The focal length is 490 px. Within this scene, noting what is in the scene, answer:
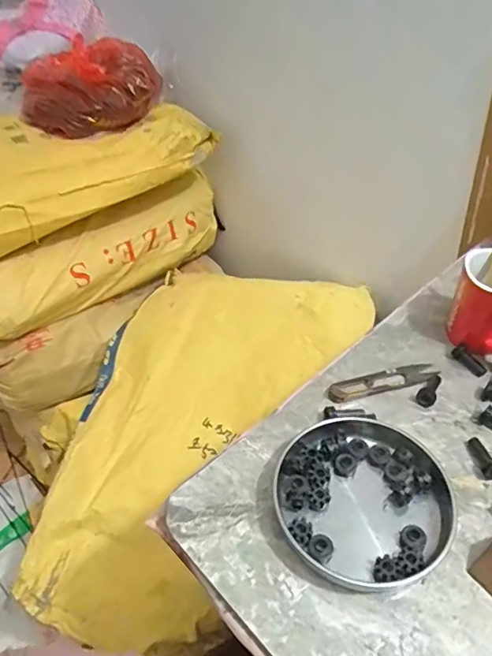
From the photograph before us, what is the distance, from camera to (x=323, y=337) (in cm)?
92.0

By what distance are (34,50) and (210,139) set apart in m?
0.54

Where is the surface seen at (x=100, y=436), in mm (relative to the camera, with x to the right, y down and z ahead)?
(-280, 209, 939)

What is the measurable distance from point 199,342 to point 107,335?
27.2 centimetres

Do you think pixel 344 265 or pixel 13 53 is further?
pixel 344 265

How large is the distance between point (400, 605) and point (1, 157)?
3.146ft

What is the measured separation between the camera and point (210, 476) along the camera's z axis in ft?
1.44

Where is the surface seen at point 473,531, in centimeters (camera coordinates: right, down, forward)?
(18.4, 16.4, 39.4)

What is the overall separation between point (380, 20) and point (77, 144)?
0.91 meters

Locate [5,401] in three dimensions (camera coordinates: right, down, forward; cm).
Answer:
(-52.6, 16.1, 106.4)

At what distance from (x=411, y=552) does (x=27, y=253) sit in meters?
0.86

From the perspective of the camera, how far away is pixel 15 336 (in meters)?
0.97

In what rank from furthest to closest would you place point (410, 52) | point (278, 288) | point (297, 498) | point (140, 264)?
1. point (410, 52)
2. point (140, 264)
3. point (278, 288)
4. point (297, 498)

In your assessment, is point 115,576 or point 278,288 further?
point 278,288

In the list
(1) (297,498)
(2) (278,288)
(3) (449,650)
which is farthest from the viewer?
(2) (278,288)

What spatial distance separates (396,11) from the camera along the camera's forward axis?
128.6cm

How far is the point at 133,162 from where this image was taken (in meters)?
0.99

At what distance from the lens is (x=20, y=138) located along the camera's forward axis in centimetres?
95.4

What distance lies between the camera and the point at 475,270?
540 millimetres

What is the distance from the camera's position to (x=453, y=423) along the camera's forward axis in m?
0.47

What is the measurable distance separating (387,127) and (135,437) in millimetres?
1163

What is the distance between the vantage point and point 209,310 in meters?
0.97

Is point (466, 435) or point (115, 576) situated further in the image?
point (115, 576)
